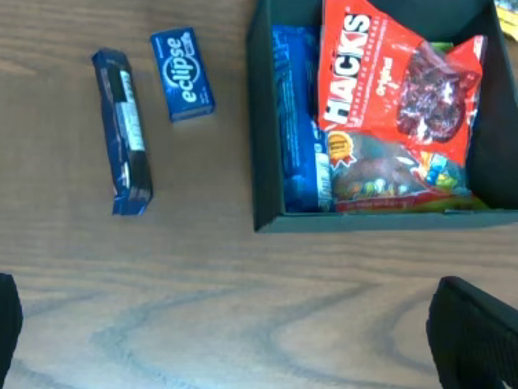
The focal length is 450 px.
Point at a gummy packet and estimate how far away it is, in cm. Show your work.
Pixel: (397, 90)
Edges: (378, 138), (406, 27)
Span in the image = sqrt((406 - 378)^2 + (138 - 27)^2) = 114 px
True span ≈ 8.9 cm
Depth = focal length * true span / span in the image = 450 * 8.9 / 114 = 35.1 cm
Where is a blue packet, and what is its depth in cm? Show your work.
Pixel: (124, 138)
Edges: (112, 50), (134, 214)
Span in the image = sqrt((134 - 112)^2 + (214 - 50)^2) = 165 px
True span ≈ 13.9 cm
Depth = focal length * true span / span in the image = 450 * 13.9 / 165 = 37.9 cm
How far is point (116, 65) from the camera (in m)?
0.373
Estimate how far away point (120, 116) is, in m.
0.355
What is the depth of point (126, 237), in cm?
35.4
